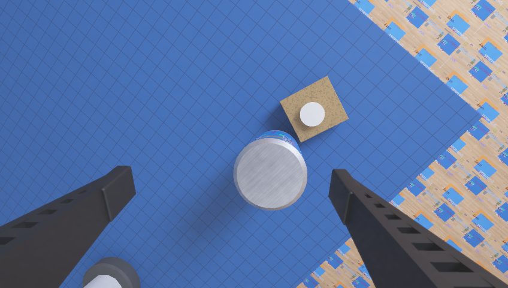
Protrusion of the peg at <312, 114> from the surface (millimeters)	7
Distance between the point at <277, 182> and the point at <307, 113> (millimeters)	113
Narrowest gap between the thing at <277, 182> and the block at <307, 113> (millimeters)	5
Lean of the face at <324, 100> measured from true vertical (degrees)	90
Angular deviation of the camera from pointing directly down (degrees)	10
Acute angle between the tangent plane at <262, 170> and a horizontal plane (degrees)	0
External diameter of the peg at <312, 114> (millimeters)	29
